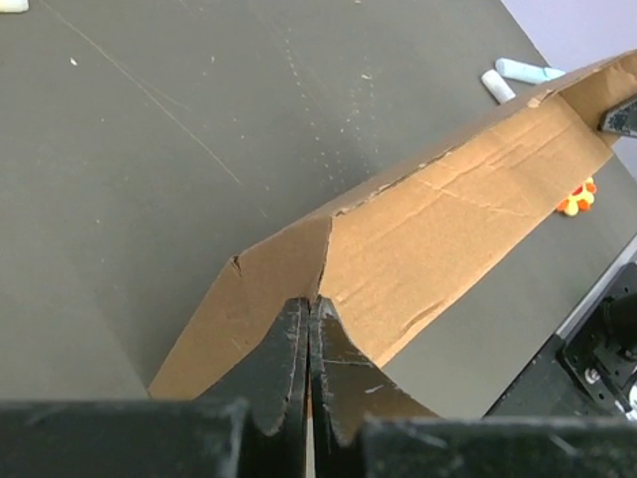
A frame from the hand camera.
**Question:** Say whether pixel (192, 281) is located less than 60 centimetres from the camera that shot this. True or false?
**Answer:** True

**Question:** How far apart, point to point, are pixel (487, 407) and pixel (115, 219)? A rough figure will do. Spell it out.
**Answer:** Thirty-three centimetres

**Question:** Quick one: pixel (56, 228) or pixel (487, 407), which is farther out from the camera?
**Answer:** Pixel (487, 407)

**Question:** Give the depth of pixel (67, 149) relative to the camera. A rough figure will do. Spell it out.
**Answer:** Thirty-six centimetres

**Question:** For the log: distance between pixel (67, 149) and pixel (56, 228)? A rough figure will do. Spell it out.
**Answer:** Six centimetres

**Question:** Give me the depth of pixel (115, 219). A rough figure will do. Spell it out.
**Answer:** Thirty-five centimetres

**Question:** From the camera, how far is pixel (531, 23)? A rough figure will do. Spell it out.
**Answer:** Seventy-six centimetres

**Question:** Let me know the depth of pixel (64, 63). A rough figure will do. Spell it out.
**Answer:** Thirty-eight centimetres

